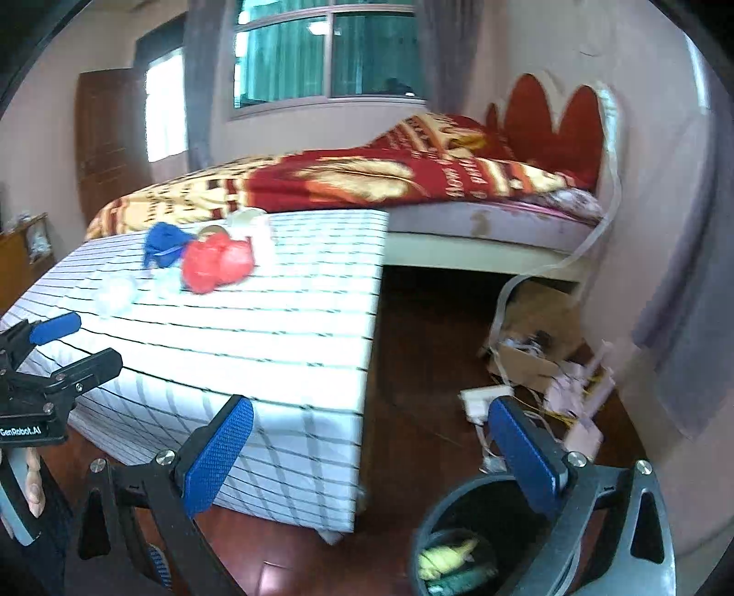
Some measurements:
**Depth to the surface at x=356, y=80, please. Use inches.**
63.6

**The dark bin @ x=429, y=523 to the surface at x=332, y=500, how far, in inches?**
4.8

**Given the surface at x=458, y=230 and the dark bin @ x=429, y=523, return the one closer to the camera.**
dark bin @ x=429, y=523

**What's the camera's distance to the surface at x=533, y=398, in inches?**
27.6

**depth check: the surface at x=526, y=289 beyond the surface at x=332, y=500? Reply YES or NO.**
YES

